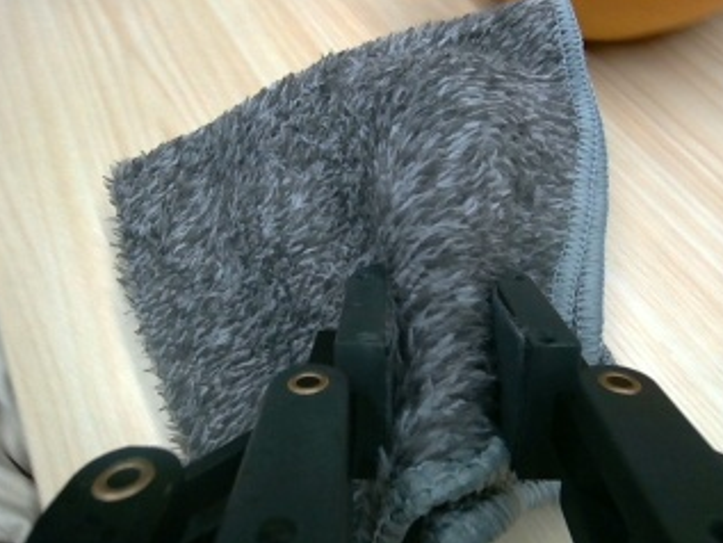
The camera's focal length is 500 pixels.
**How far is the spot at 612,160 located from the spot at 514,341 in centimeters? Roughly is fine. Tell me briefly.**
Around 12 centimetres.

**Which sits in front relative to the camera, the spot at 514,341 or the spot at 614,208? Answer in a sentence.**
That would be the spot at 514,341.

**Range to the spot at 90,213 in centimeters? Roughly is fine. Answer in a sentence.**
It's about 17 centimetres away.

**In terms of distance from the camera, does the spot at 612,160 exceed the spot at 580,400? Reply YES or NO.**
YES

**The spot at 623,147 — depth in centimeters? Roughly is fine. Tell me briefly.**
Looks like 17 centimetres.

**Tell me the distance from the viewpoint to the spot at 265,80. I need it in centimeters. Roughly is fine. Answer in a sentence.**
The camera is 19 centimetres from the spot at 265,80.

